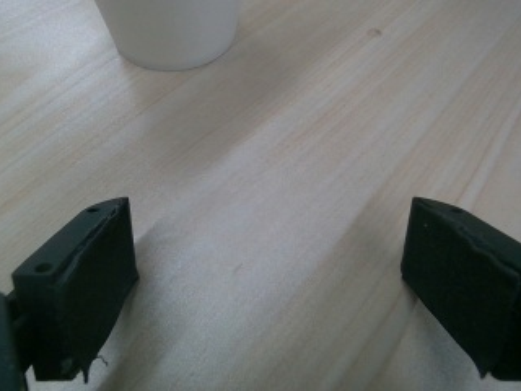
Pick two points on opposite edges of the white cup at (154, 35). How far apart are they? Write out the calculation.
Actual size: about 4.9 cm
Opposite edges: (111, 35), (233, 35)
Size in the image = 233 - 111 = 122 px
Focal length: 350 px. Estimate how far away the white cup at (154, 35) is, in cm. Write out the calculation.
Distance = focal length * actual size / size in the image = 350 * 4.9 / 122 = 14.1 cm
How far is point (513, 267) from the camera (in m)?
0.059
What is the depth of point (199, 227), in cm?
11.0
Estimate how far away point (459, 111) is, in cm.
13.3
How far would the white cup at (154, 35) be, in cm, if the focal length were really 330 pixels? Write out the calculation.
Distance = focal length * actual size / size in the image = 330 * 4.9 / 122 = 13.3 cm
